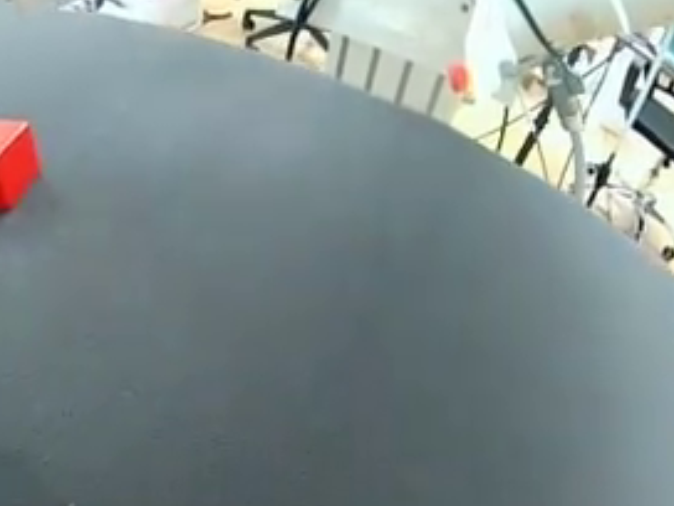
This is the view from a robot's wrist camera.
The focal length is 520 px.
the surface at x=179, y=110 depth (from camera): 28 cm
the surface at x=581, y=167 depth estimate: 63 cm
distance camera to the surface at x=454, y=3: 51 cm
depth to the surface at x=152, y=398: 16 cm
